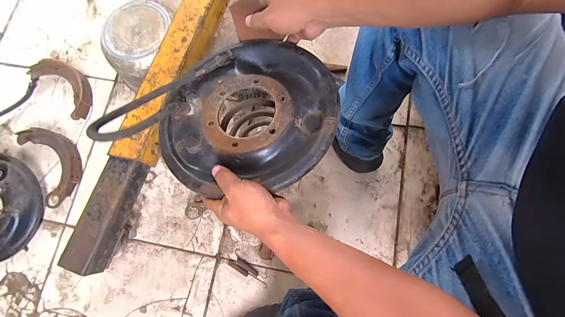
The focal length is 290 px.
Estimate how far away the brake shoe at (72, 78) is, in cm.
80.4
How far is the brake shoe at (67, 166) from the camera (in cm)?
74.6
